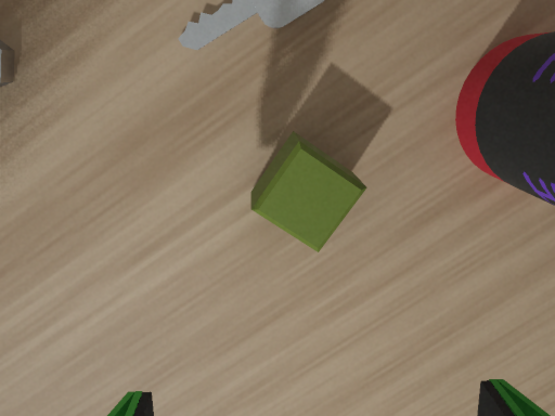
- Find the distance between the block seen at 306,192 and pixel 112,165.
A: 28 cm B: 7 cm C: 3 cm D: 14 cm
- B
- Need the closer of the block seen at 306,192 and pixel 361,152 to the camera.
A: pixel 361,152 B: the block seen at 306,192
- B
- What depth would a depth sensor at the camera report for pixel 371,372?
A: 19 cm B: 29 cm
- A
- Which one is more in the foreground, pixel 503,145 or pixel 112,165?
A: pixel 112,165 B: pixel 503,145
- B
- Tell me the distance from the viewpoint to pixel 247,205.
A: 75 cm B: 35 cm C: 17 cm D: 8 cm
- C
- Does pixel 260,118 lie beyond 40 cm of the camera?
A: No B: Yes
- A
